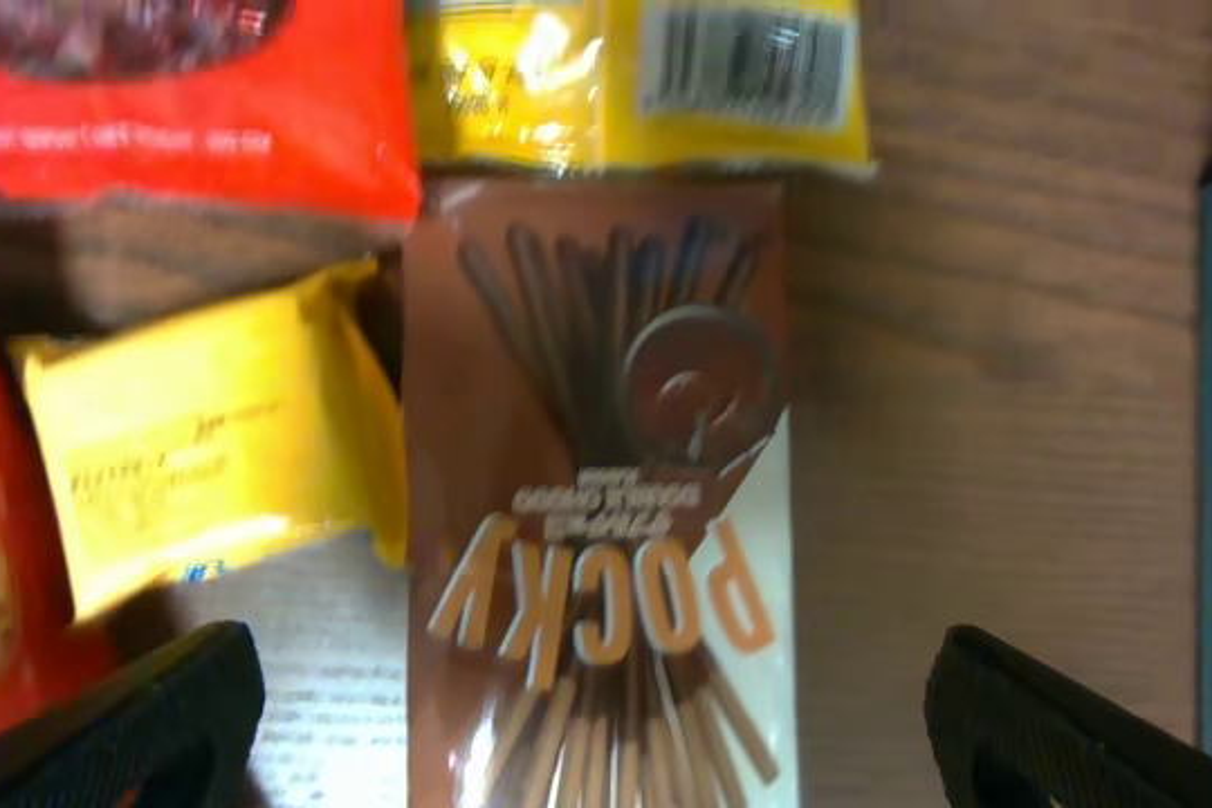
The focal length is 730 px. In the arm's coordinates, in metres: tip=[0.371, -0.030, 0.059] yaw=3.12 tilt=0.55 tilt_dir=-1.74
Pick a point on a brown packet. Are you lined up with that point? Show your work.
Brown packet: pixel (600, 593)
Spot straight below the gripper: (564, 605)
Gap right in the picture ≈ 0.007 m
Gap up in the picture ≈ 0.002 m
Picture right, in the arm's axes = (cos(yaw), sin(yaw)) = (cos(3.12), sin(3.12)) = (-1.000, 0.022)
Picture up, in the arm's axes = (-sin(yaw), cos(yaw)) = (-0.022, -1.000)
Move = gap right × picture right + gap up × picture up = 0.007 × (-1.000, 0.022) + 0.002 × (-0.022, -1.000) = (-0.007, -0.002) m
Goal = tip + move = (0.371, -0.030) + (-0.007, -0.002) = (0.364, -0.032) m
Distance to move = √((-0.007)² + (-0.002)²) = 0.007 m
Lined up (within 0.02 m)? 0.007 < 0.02, so yes
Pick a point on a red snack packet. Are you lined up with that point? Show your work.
Red snack packet: pixel (212, 99)
Spot straight below the gripper: (564, 605)
Gap right in the picture ≈ -0.065 m
Gap up in the picture ≈ 0.090 m
Picture right, in the arm's axes = (cos(yaw), sin(yaw)) = (cos(3.12), sin(3.12)) = (-1.000, 0.022)
Picture up, in the arm's axes = (-sin(yaw), cos(yaw)) = (-0.022, -1.000)
Move = gap right × picture right + gap up × picture up = -0.065 × (-1.000, 0.022) + 0.090 × (-0.022, -1.000) = (0.063, -0.091) m
Goal = tip + move = (0.371, -0.030) + (0.063, -0.091) = (0.434, -0.121) m
Distance to move = √(0.063² + (-0.091)²) = 0.111 m
Lined up (within 0.02 m)? 0.111 ≥ 0.02, so no
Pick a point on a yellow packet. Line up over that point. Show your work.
Yellow packet: pixel (221, 434)
Spot straight below the gripper: (564, 605)
Gap right in the picture ≈ -0.065 m
Gap up in the picture ≈ 0.031 m
Picture right, in the arm's axes = (cos(yaw), sin(yaw)) = (cos(3.12), sin(3.12)) = (-1.000, 0.022)
Picture up, in the arm's axes = (-sin(yaw), cos(yaw)) = (-0.022, -1.000)
Move = gap right × picture right + gap up × picture up = -0.065 × (-1.000, 0.022) + 0.031 × (-0.022, -1.000) = (0.064, -0.032) m
Goal = tip + move = (0.371, -0.030) + (0.064, -0.032) = (0.435, -0.062) m
Distance to move = √(0.064² + (-0.032)²) = 0.072 m
Already lined up (within 0.02 m)? 0.072 ≥ 0.02, so no
